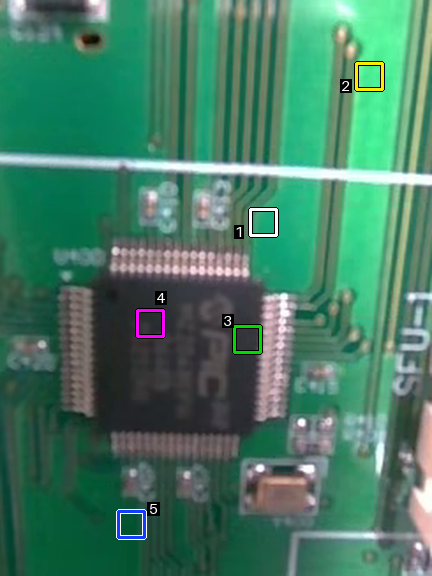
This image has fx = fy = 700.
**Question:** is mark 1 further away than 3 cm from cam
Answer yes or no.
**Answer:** yes

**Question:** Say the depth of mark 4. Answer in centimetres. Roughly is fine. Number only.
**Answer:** 4

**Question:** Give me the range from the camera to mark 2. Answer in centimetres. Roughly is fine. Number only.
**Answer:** 4

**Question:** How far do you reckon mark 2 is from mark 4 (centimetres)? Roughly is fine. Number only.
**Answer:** 2

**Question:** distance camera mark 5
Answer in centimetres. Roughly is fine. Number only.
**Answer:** 4

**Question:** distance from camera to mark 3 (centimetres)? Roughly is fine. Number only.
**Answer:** 4

